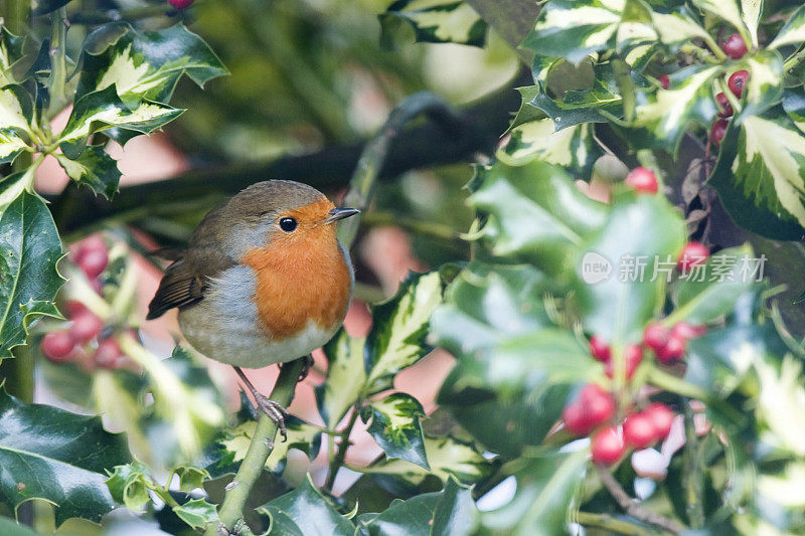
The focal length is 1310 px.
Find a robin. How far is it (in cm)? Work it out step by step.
Pixel: (261, 281)
Opposite edges: (214, 359), (315, 190)
Apparent span = sqrt((315 - 214)^2 + (359 - 190)^2) = 197 px
Actual span ≈ 9.0 cm
Depth = focal length * actual span / apparent span = 1310 * 9.0 / 197 = 59.8 cm
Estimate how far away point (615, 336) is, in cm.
36.6
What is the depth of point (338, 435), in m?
0.51
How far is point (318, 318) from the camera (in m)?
0.57
